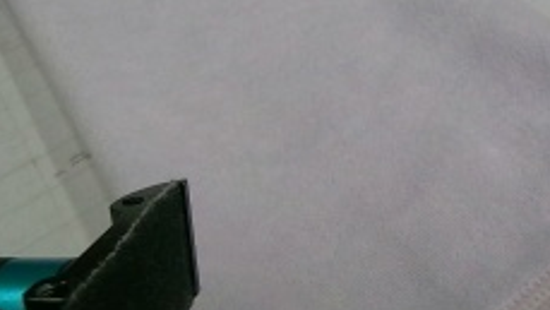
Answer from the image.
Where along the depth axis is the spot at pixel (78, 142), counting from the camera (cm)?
Roughly 22.9 cm.

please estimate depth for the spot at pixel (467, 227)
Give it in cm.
Roughly 16.4 cm.

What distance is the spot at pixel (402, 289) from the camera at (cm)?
Roughly 15.7 cm.

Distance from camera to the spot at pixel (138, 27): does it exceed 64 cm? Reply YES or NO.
NO.

